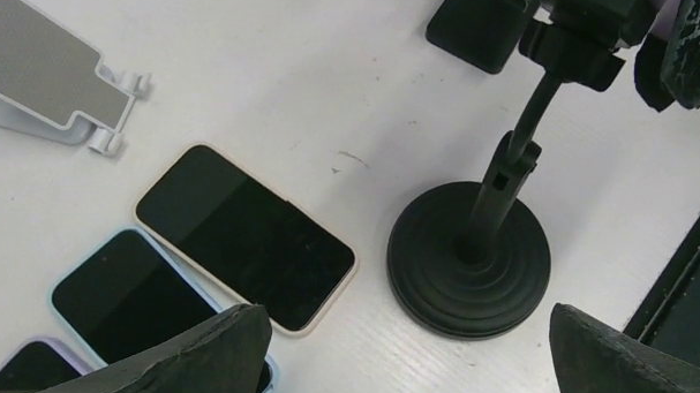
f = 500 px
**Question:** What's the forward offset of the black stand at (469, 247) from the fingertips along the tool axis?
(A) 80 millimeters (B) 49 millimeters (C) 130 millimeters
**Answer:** (C) 130 millimeters

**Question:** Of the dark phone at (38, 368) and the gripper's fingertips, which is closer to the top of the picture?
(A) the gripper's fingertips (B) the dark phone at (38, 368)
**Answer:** (A) the gripper's fingertips

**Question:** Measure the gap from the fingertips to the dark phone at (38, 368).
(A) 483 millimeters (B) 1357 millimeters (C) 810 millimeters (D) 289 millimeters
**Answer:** (D) 289 millimeters

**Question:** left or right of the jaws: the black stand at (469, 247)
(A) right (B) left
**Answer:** (A) right

